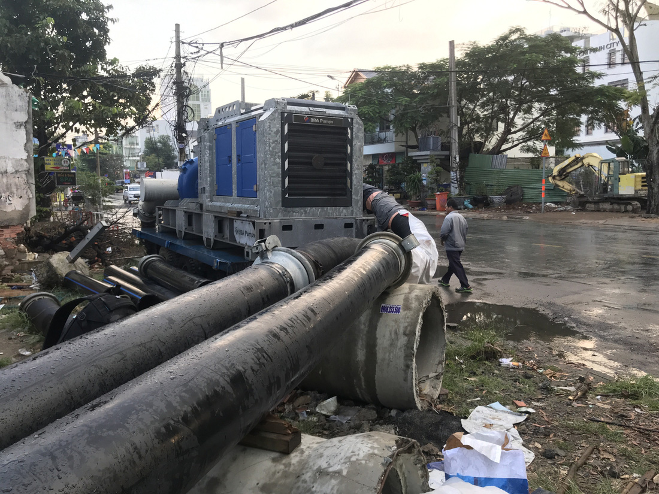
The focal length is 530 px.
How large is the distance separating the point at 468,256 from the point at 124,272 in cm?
782

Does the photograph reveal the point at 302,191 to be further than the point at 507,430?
Yes

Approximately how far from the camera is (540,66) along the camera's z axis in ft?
99.4

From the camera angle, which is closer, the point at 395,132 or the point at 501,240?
the point at 501,240

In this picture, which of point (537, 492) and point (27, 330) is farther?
point (27, 330)

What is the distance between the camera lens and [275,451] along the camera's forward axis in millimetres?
2707

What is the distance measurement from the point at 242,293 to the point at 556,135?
109ft

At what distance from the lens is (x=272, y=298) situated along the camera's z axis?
353 centimetres

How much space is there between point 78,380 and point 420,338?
3390mm

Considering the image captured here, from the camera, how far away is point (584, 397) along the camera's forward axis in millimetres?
4484

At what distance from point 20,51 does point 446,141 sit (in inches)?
1078

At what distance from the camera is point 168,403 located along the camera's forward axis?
1887mm

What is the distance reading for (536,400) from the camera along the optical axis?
4438 mm

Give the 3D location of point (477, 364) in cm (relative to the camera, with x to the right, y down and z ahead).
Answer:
(151, 119, 534)

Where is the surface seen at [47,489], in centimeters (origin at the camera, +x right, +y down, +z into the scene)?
(-81, 69, 150)

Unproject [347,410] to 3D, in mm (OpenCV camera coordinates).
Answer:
(146, 1307, 4203)

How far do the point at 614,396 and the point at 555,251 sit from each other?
9.12 meters

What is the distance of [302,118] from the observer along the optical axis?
663 cm

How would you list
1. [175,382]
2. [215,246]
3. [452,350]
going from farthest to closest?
1. [215,246]
2. [452,350]
3. [175,382]

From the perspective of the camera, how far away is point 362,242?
4527mm

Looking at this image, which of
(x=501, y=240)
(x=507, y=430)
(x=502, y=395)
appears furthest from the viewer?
(x=501, y=240)

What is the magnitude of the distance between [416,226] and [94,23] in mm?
16635

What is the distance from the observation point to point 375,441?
96.4 inches
